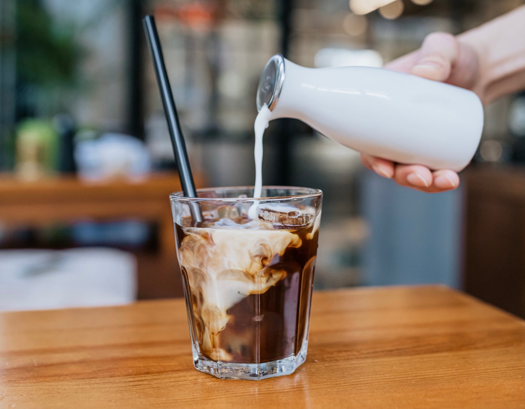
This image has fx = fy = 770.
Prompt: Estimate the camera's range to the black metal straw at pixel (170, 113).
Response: approx. 0.465 m

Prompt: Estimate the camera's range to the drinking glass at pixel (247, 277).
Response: approx. 0.413 m

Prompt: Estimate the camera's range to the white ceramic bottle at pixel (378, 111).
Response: approx. 0.477 m

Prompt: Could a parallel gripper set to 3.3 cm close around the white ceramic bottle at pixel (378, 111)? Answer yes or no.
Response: no

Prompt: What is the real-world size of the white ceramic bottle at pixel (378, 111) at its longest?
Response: approx. 0.141 m

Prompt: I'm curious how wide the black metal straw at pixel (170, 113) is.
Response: approx. 0.006 m

